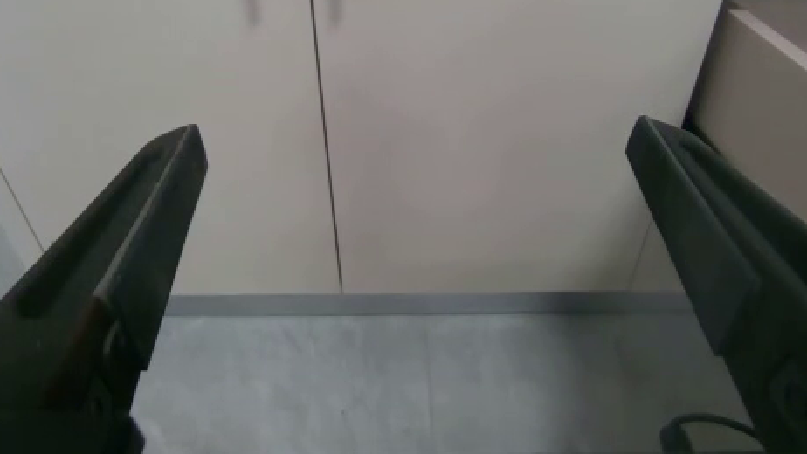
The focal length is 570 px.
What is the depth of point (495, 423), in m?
0.80
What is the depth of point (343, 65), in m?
0.62
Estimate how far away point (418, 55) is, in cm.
61.4
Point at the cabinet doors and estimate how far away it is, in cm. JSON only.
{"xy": [500, 53], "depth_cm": 61.3}
